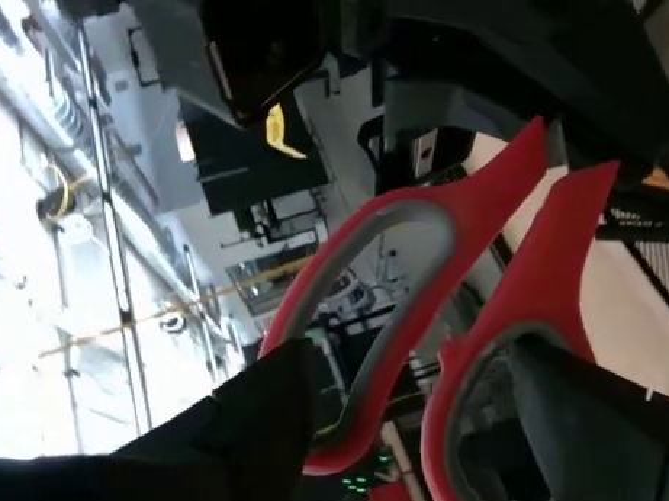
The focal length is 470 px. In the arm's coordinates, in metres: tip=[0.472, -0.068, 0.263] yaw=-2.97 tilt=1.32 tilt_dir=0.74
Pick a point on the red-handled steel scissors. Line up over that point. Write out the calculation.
Red-handled steel scissors: at (531, 307)
Going straight down, the gripper lands at: (410, 349)
Offset right in the image ≈ 0.002 m
Offset up in the image ≈ 0.007 m
Image right, in the arm's axes = (cos(yaw), sin(yaw)) = (cos(-2.97), sin(-2.97)) = (-0.985, -0.171)
Image up, in the arm's axes = (-sin(yaw), cos(yaw)) = (0.171, -0.985)
Move = offset right · image right + offset up · image up = 0.002 · (-0.985, -0.171) + 0.007 · (0.171, -0.985) = (-0.001, -0.007) m
Goal = tip + move = (0.472, -0.068) + (-0.001, -0.007) = (0.471, -0.075) m
Distance to move = √((-0.001)² + (-0.007)²) = 0.007 m
Lined up before moving (within 0.02 m)? 0.007 < 0.02, so yes
